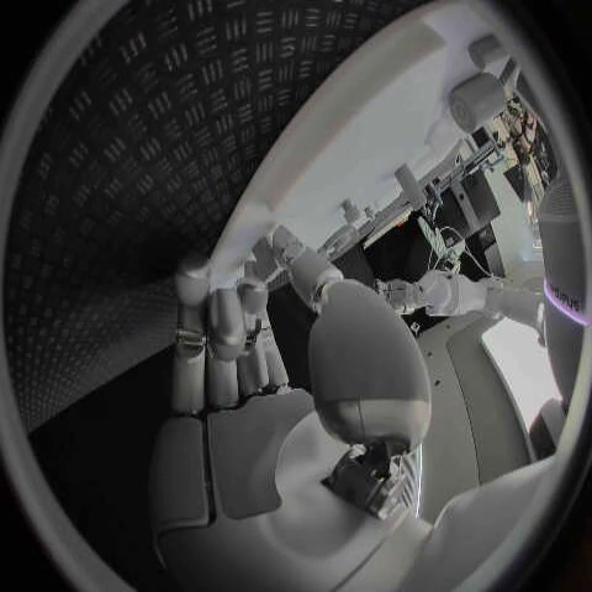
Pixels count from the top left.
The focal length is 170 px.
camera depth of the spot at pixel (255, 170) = 73 mm.
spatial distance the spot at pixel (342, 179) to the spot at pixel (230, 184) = 67 mm.
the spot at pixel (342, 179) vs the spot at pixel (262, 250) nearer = The spot at pixel (342, 179).
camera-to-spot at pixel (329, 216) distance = 139 mm.
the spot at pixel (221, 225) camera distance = 92 mm.
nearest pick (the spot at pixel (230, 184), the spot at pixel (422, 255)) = The spot at pixel (230, 184).
